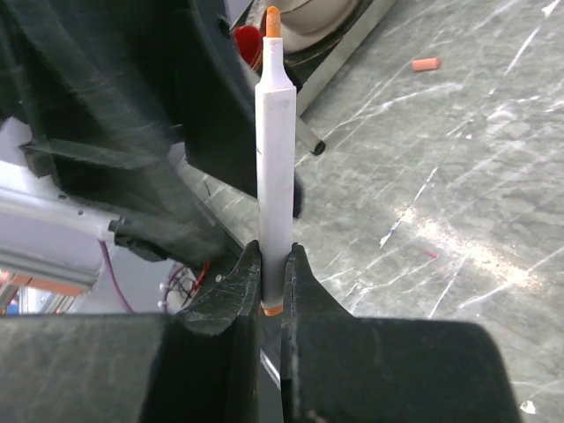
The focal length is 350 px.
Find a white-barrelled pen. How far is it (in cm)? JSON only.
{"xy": [275, 92], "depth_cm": 9.9}
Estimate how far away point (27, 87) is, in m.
0.11
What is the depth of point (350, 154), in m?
0.45
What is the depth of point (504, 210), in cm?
30.8
